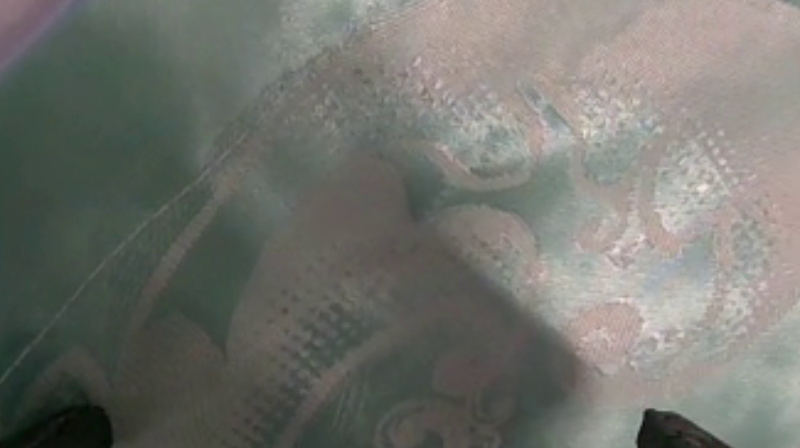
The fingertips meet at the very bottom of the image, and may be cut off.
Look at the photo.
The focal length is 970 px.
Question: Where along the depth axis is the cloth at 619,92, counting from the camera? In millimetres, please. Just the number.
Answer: 146

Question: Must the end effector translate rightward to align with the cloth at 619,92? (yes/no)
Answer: yes

